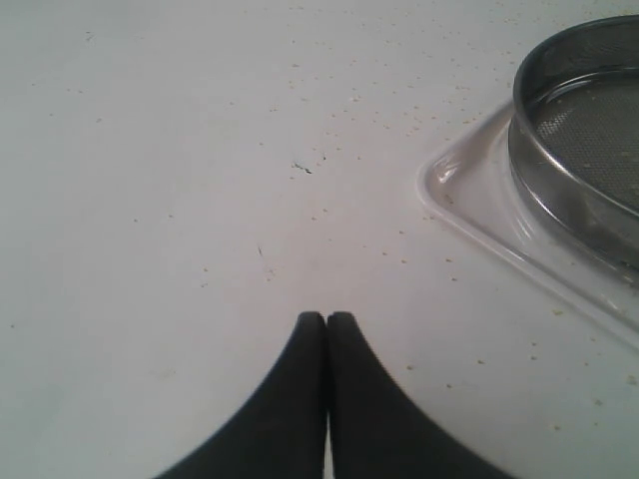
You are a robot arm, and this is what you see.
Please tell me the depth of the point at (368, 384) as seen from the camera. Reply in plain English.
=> About 8.3 cm.
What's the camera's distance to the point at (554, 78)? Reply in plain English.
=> The camera is 32.6 cm from the point at (554, 78).
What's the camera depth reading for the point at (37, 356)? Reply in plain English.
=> I'd estimate 23.4 cm.
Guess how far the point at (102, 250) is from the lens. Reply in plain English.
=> Close to 27.6 cm.
